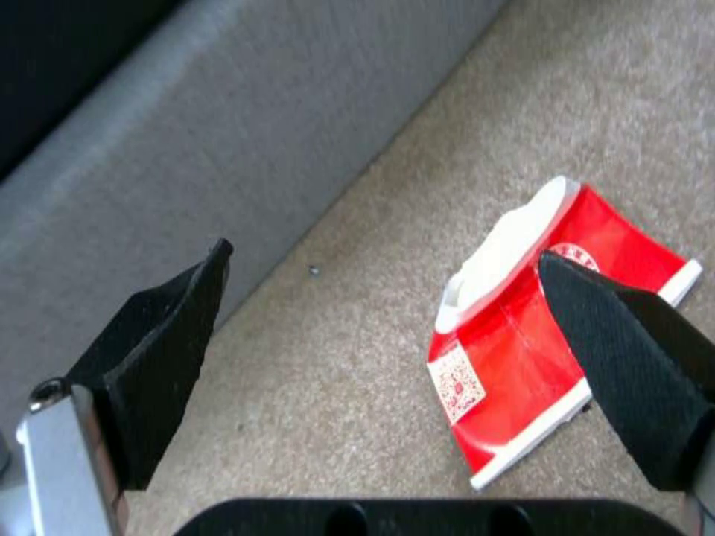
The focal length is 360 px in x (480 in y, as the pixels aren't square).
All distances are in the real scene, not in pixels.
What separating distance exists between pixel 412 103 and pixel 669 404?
0.960ft

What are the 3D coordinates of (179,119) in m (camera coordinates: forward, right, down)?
(0.214, -0.105, -0.067)

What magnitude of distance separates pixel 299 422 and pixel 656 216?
10.52 inches

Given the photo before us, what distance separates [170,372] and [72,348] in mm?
235

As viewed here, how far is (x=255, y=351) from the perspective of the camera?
31.5 centimetres

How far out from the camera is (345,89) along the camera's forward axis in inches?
10.88

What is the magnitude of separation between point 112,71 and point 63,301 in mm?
119

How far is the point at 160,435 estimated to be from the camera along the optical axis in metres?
0.08

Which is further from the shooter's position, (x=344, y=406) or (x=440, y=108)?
(x=440, y=108)

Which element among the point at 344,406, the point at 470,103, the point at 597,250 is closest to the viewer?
the point at 597,250

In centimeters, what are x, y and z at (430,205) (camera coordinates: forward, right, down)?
(30.0, 6.1, -4.0)

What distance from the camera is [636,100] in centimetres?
26.4

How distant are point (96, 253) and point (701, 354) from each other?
284 mm

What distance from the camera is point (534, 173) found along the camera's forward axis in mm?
274

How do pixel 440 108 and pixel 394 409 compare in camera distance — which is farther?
pixel 440 108

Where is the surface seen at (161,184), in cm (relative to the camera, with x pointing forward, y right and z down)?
(22.8, -12.4, -4.0)

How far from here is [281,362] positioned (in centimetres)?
30.0

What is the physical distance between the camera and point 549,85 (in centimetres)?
29.8

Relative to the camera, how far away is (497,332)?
9.15 inches

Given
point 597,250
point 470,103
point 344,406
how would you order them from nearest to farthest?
point 597,250 → point 344,406 → point 470,103

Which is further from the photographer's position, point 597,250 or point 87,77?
point 597,250

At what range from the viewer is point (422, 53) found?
306 mm

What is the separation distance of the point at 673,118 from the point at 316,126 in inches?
10.01
